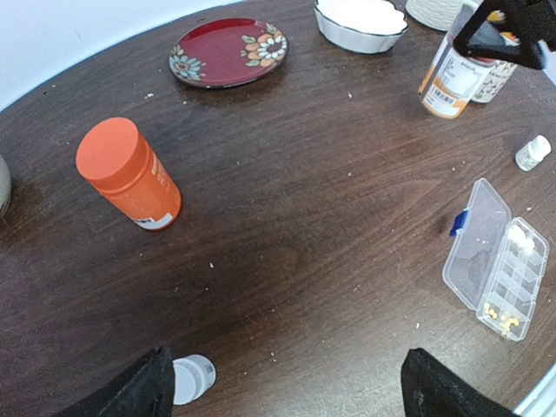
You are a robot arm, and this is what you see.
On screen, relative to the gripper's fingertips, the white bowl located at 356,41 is higher.
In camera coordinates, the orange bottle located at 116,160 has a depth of 0.169 m.
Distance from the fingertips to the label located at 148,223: 0.202 m.
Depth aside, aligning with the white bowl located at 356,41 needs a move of 0.090 m to the right and 0.164 m up.
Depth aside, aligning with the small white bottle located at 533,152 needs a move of 0.313 m to the right and 0.049 m up.
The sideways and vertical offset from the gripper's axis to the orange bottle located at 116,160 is 0.114 m to the left and 0.052 m up.
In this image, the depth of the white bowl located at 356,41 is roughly 0.337 m.
